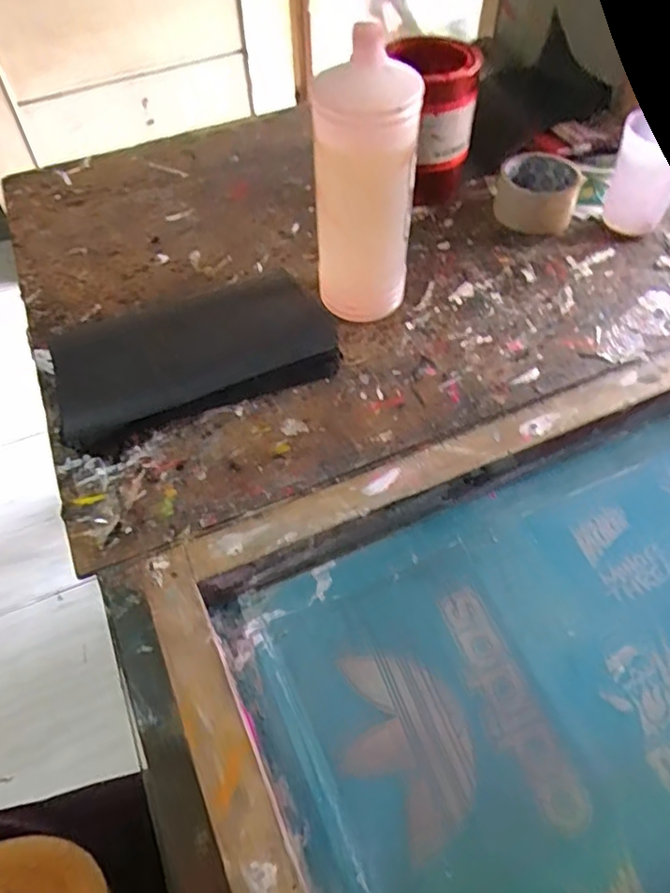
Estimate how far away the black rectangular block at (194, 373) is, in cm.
55.1
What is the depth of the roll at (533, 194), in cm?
67.2
